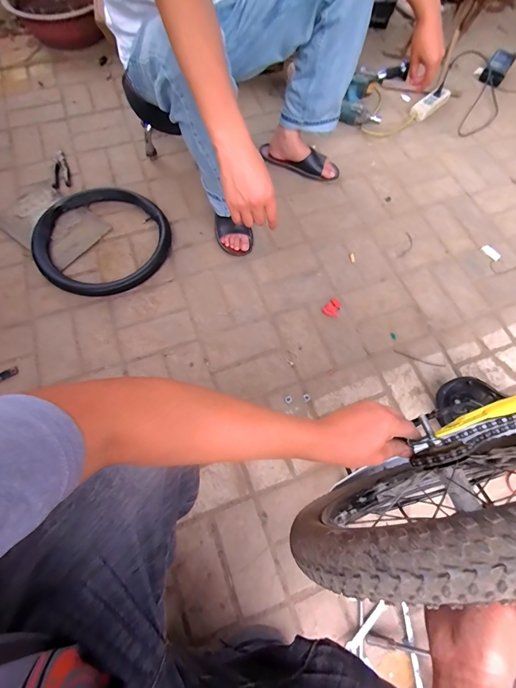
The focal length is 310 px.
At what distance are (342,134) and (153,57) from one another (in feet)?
2.597

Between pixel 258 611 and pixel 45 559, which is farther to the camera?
pixel 258 611

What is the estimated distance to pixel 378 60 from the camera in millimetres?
1209

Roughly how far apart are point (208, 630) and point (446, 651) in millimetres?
478

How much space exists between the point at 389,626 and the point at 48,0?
8.837 ft

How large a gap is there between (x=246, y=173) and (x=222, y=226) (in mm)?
438

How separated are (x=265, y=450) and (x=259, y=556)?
17.63 inches

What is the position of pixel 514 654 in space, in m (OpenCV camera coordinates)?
(0.217, 0.263, 0.259)

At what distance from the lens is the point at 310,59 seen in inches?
30.91

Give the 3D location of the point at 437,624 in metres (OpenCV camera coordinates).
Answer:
(0.172, 0.269, 0.295)

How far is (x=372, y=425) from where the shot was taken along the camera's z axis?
339 mm

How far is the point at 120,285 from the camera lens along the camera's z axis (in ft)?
2.748

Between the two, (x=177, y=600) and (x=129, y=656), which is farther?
(x=177, y=600)

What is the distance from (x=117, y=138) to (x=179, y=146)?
0.266 meters

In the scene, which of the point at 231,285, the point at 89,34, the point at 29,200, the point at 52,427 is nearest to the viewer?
the point at 52,427

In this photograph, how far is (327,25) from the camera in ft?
2.403

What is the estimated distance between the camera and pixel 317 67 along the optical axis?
0.801 m

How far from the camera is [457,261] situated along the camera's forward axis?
0.911 meters

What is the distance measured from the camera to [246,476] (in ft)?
2.247

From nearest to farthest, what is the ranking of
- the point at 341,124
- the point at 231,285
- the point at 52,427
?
1. the point at 52,427
2. the point at 231,285
3. the point at 341,124

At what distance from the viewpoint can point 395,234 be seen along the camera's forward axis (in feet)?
3.093

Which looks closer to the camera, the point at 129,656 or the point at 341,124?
the point at 129,656

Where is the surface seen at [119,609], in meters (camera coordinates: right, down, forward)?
(-0.145, 0.278, 0.321)
